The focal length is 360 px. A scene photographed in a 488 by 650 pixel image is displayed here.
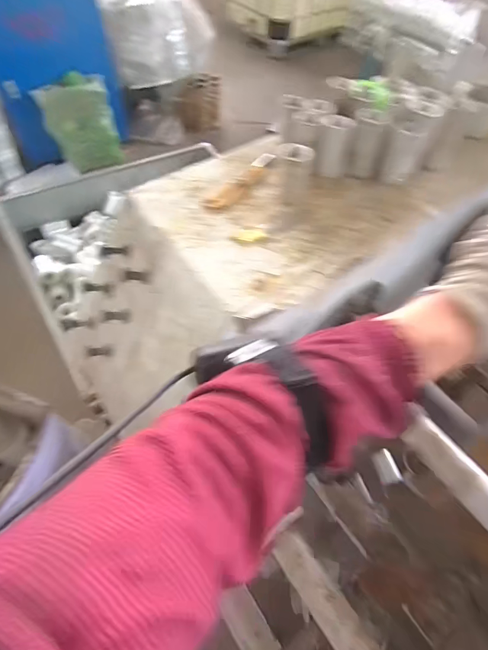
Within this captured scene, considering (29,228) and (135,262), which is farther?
(29,228)

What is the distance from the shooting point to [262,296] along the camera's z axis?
0.46 meters

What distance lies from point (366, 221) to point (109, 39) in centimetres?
247.8

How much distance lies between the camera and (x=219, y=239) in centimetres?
51.4

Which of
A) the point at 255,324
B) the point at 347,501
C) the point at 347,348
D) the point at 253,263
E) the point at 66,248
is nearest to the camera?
the point at 347,348

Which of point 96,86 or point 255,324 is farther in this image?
point 96,86

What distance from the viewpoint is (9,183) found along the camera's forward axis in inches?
91.61

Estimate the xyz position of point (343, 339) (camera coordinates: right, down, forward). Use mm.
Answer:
(64, 9, 231)

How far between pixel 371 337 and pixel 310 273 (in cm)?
25.6

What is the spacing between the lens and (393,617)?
1077mm

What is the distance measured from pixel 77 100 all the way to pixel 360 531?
251.7 centimetres

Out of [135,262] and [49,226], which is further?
[49,226]

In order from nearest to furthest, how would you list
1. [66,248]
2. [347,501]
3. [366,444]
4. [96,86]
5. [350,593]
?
[350,593]
[347,501]
[366,444]
[66,248]
[96,86]

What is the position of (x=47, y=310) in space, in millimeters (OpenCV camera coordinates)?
(-744, -55, 1362)

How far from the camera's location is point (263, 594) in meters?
1.07

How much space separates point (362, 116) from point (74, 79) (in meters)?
2.09

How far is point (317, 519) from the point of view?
129.8cm

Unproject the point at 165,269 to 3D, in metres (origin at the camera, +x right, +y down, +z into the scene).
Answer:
(-0.113, -0.081, 0.519)

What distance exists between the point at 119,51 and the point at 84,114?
0.54m

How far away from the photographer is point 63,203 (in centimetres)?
171.9

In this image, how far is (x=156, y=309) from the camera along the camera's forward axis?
21.02 inches

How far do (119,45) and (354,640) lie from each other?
2.95 meters

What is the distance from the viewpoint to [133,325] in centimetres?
56.8
